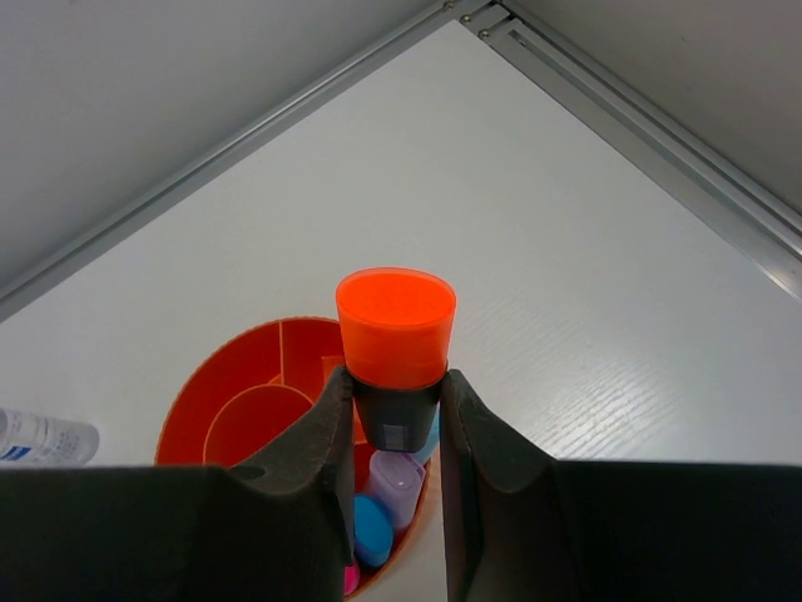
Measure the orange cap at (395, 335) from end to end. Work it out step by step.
Actual size ≈ 3.1 cm
Endpoints: (395, 267), (395, 388)
Apparent size = 388 − 267 = 121 px
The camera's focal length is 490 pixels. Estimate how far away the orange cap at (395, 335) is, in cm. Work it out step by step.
Depth = focal length × actual size ÷ apparent size = 490 × 3.1 ÷ 121 = 12.6 cm
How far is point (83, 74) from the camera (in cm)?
39.0
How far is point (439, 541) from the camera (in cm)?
30.6
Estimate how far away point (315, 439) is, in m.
0.09
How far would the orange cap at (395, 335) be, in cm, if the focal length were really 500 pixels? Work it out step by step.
Depth = focal length × actual size ÷ apparent size = 500 × 3.1 ÷ 121 = 12.8 cm
